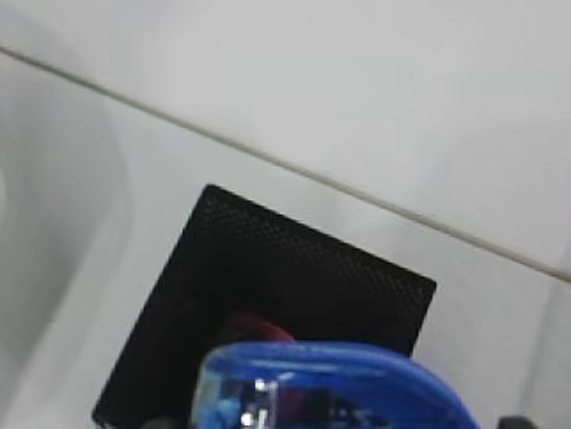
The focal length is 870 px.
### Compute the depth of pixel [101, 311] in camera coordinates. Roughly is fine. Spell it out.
thirty-four centimetres

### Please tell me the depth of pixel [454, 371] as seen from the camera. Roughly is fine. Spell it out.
thirty-five centimetres

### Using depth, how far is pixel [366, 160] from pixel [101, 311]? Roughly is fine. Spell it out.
thirteen centimetres

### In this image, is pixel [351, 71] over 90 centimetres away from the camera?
no

